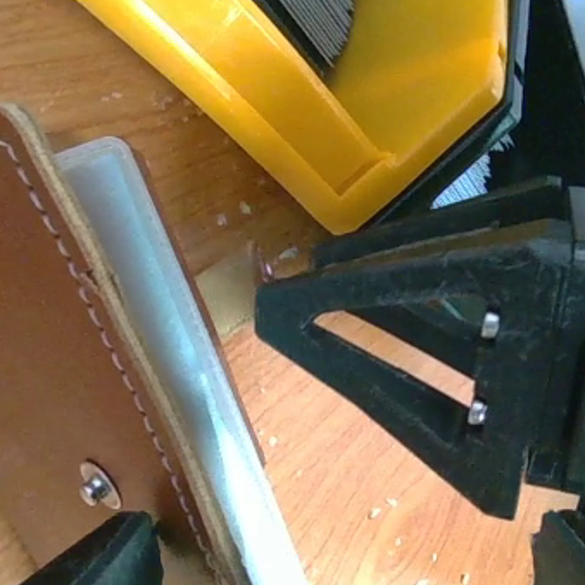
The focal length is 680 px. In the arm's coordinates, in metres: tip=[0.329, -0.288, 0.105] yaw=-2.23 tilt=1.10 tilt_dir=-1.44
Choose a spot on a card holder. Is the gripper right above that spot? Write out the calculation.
Card holder: at (4, 266)
Where the gripper would land: (30, 529)
Offset right in the image ≈ -0.035 m
Offset up in the image ≈ 0.041 m
Image right, in the arm's axes = (cos(yaw), sin(yaw)) = (cos(-2.23), sin(-2.23)) = (-0.612, -0.790)
Image up, in the arm's axes = (-sin(yaw), cos(yaw)) = (0.790, -0.612)
Move = offset right * image right + offset up * image up = -0.035 * (-0.612, -0.790) + 0.041 * (0.790, -0.612) = (0.054, 0.003) m
Goal = tip + move = (0.329, -0.288) + (0.054, 0.003) = (0.383, -0.285) m
Length of the move = sqrt(0.054^2 + 0.003^2) = 0.054 m
Lined up (within 0.02 m)? 0.054 >= 0.02, so no
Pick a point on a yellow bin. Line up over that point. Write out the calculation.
Yellow bin: at (345, 140)
Where the gripper would land: (30, 529)
Offset right in the image ≈ 0.068 m
Offset up in the image ≈ 0.110 m
Image right, in the arm's axes = (cos(yaw), sin(yaw)) = (cos(-2.23), sin(-2.23)) = (-0.612, -0.790)
Image up, in the arm's axes = (-sin(yaw), cos(yaw)) = (0.790, -0.612)
Move = offset right * image right + offset up * image up = 0.068 * (-0.612, -0.790) + 0.110 * (0.790, -0.612) = (0.045, -0.121) m
Goal = tip + move = (0.329, -0.288) + (0.045, -0.121) = (0.374, -0.409) m
Length of the move = sqrt(0.045^2 + (-0.121)^2) = 0.129 m
Lined up to begin with (within 0.02 m)? 0.129 >= 0.02, so no
